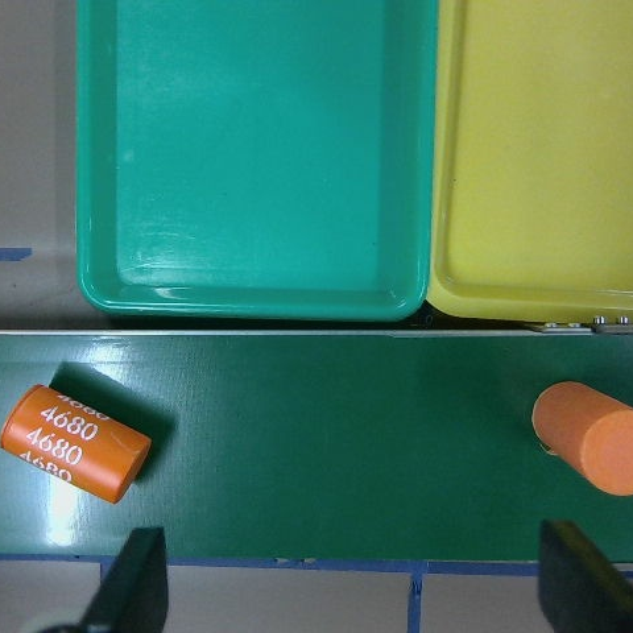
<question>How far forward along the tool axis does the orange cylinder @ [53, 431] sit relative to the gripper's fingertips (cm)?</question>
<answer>~21.6 centimeters</answer>
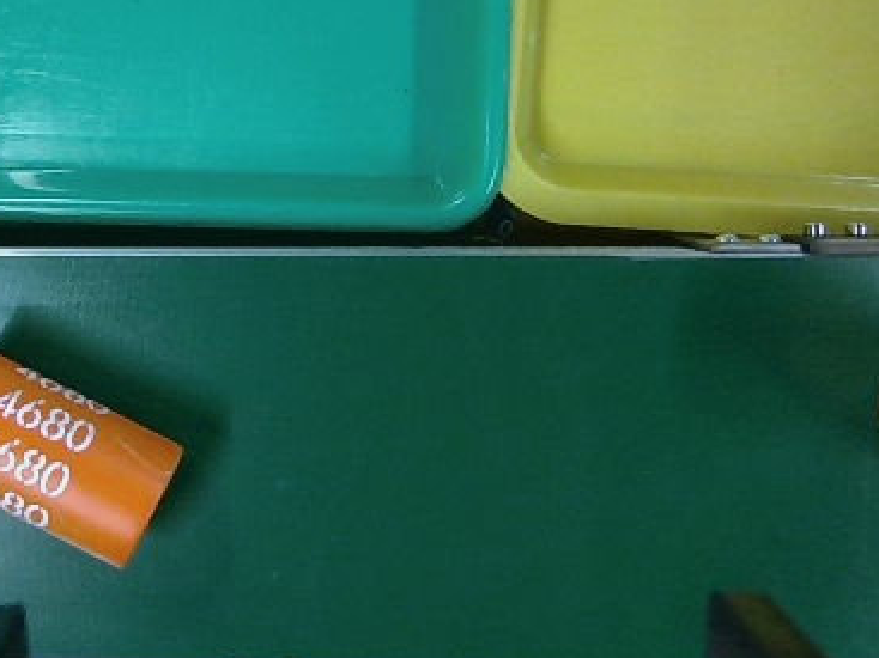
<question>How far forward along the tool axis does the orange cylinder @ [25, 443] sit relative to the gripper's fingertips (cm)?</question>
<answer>~21.3 centimeters</answer>
